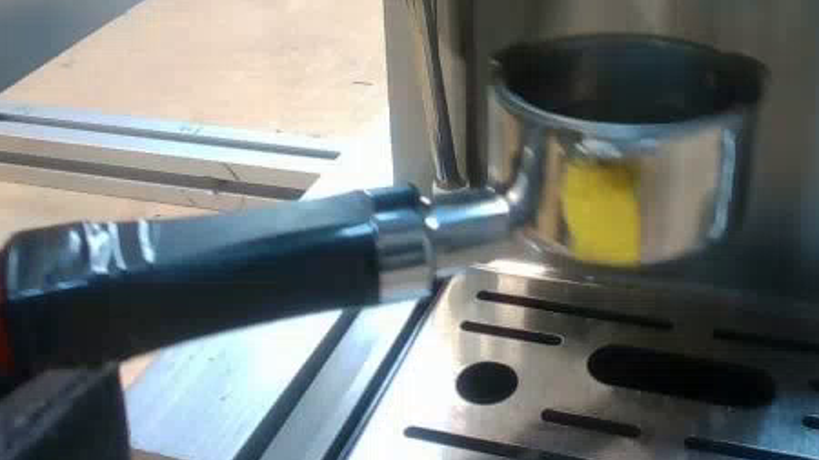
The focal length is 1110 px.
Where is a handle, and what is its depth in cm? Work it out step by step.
Pixel: (99, 293)
Endpoints: (1, 304), (380, 258)
Size in pixels = sqrt((380 - 1)^2 + (304 - 258)^2) = 382 px
Actual size: about 7.1 cm
Distance from the camera = focal length * actual size / size in pixels = 1110 * 7.1 / 382 = 20.6 cm
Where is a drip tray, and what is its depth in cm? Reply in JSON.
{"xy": [572, 426], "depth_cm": 31.8}
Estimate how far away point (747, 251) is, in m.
0.35
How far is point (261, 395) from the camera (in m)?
0.35
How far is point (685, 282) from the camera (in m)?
0.37
